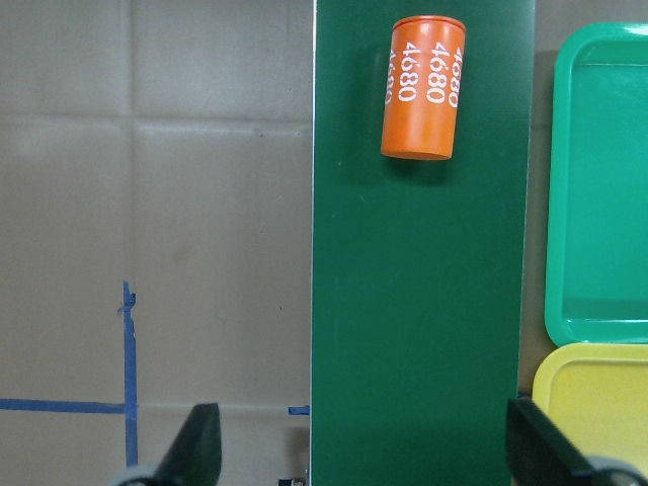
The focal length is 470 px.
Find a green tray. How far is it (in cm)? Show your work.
Location: (597, 245)
Endpoints: (596, 24), (596, 341)
Apparent size = 341 − 24 = 317 px
Actual size ≈ 25.1 cm
Distance from the camera = focal length × actual size ÷ apparent size = 470 × 25.1 ÷ 317 = 37.2 cm
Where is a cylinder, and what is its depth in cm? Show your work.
Location: (426, 56)
Endpoints: (387, 83), (459, 91)
Apparent size = √((459 − 387)² + (91 − 83)²) = 72 px
Actual size ≈ 4.4 cm
Distance from the camera = focal length × actual size ÷ apparent size = 470 × 4.4 ÷ 72 = 28.7 cm
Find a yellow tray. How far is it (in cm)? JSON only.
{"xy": [590, 387], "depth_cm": 40.9}
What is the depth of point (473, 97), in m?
0.317
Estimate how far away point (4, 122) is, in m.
0.388
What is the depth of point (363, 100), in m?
0.315
